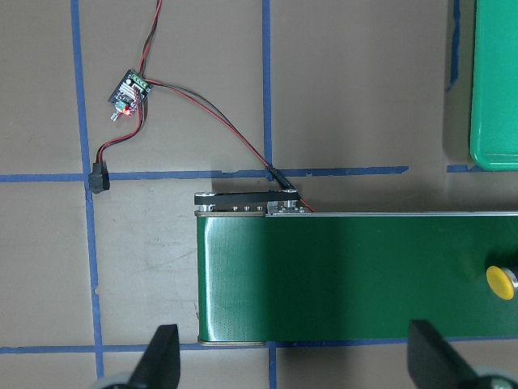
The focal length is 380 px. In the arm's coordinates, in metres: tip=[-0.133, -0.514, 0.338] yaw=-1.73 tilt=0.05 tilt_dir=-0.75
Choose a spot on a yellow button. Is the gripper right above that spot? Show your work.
Yellow button: pixel (498, 279)
Spot straight below the gripper: (267, 229)
Error right in the picture ≈ 0.261 m
Error up in the picture ≈ -0.060 m
Picture right, in the arm's axes = (cos(yaw), sin(yaw)) = (cos(-1.73), sin(-1.73)) = (-0.159, -0.987)
Picture up, in the arm's axes = (-sin(yaw), cos(yaw)) = (0.987, -0.159)
Move = error right × picture right + error up × picture up = 0.261 × (-0.159, -0.987) + (-0.060) × (0.987, -0.159) = (-0.101, -0.248) m
Target = tip + move = (-0.133, -0.514) + (-0.101, -0.248) = (-0.234, -0.762) m
Length of the move = √((-0.101)² + (-0.248)²) = 0.268 m
Lined up (within 0.02 m)? 0.268 ≥ 0.02, so no
